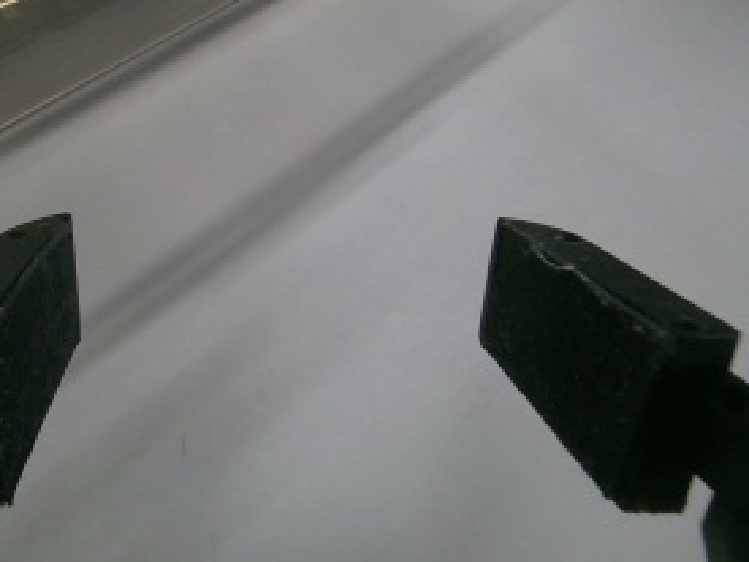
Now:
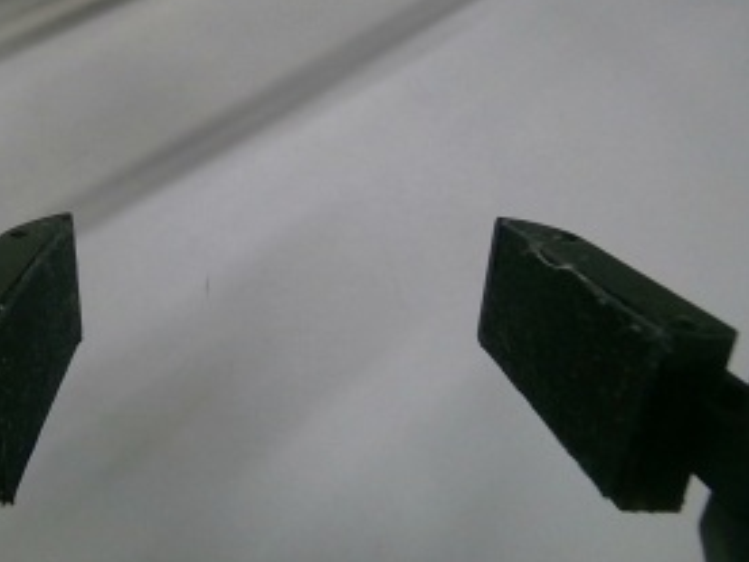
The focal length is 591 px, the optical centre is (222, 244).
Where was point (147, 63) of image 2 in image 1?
[106, 184]
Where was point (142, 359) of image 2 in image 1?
[116, 543]
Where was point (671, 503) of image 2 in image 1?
on the gripper
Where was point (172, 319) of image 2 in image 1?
[147, 490]
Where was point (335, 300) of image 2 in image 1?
[321, 451]
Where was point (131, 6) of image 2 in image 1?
[86, 118]
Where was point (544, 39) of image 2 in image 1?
[515, 131]
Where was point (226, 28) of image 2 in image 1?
[189, 138]
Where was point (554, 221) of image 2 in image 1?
hidden
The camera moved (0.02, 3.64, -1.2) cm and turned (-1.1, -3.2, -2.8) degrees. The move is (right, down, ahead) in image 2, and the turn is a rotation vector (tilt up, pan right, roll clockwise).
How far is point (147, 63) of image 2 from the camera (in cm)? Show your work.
Match in image 1: (106, 184)
Lens distortion: small
Corrected for the turn = (106, 184) rotated by (1.1, 3.2, 2.8) degrees = (143, 168)
Shift in y = 168 - 63 = 105 px
Pixels from centre = 168 - 244 = -76 px
Depth = (focal length * move down - pixels from centre * move ahead) / shift = (591 * 3.64 - (-76) * (-1.2)) / 105 = (2151.24 - 91.2) / 105 = 2060.04 / 105 = 19.6 cm
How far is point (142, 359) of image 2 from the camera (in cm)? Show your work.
Match in image 1: (116, 543)
Lens distortion: small
Corrected for the turn = (116, 543) rotated by (1.1, 3.2, 2.8) degrees = (137, 522)
Shift in y = 522 - 359 = 163 px
Pixels from centre = 522 - 244 = 278 px
Depth = (focal length * move down - pixels from centre * move ahead) / shift = (591 * 3.64 - 278 * (-1.2)) / 163 = (2151.24 - (-333.6)) / 163 = 2484.84 / 163 = 15.2 cm
